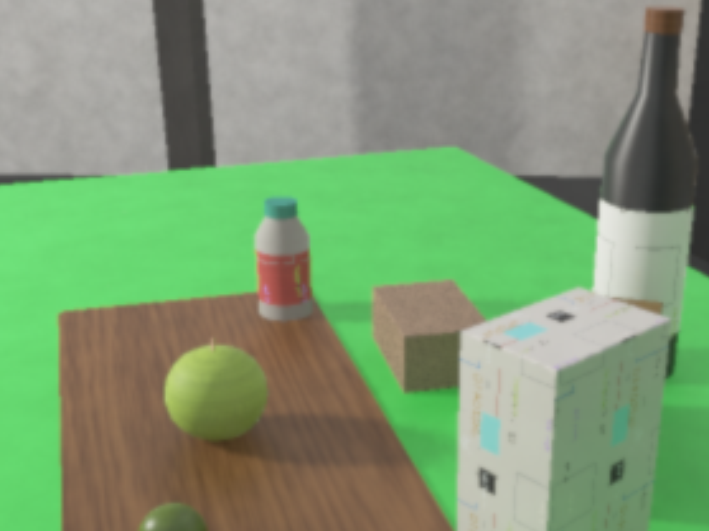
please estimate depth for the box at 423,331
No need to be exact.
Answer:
85 cm.
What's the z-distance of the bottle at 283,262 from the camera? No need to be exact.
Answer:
The camera is 98 cm from the bottle at 283,262.
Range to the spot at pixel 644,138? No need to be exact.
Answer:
Depth: 81 cm.
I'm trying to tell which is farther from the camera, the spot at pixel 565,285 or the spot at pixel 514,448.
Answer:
I'd go with the spot at pixel 565,285.
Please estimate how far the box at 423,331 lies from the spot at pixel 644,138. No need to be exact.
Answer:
About 23 cm apart.
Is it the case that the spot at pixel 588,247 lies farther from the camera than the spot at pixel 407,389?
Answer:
Yes
